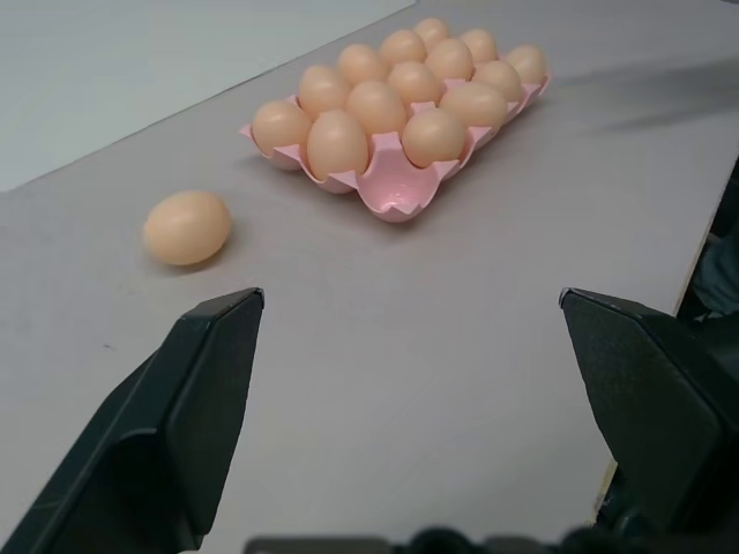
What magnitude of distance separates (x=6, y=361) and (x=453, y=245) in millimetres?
240

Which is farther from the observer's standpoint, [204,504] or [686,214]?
[686,214]

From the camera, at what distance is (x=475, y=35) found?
37.9cm

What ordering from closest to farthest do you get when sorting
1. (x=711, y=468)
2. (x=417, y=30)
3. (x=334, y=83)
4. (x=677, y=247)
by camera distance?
(x=711, y=468) → (x=677, y=247) → (x=334, y=83) → (x=417, y=30)

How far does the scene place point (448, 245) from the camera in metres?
0.273

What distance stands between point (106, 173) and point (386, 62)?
22.7 cm

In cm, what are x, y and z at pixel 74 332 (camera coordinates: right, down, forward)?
(-14.8, 2.7, 22.5)

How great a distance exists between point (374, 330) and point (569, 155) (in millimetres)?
225

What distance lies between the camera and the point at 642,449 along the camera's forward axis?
0.242ft

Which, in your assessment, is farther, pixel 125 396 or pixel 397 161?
pixel 397 161

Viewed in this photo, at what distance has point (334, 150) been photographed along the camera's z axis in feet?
0.898

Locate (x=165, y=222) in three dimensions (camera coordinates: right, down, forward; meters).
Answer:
(-0.108, -0.031, 0.239)

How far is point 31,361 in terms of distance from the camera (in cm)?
21.4

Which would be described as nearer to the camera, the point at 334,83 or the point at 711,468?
the point at 711,468

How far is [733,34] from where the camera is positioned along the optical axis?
0.515 m

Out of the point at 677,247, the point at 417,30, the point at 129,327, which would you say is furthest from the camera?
the point at 417,30

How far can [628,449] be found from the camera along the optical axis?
0.077m

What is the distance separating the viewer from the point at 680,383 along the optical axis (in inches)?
2.60

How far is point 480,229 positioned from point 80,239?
0.244m

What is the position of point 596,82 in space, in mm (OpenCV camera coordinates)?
(215, -187, 422)

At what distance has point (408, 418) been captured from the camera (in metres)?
0.197

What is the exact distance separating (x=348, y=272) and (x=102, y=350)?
13.0 centimetres
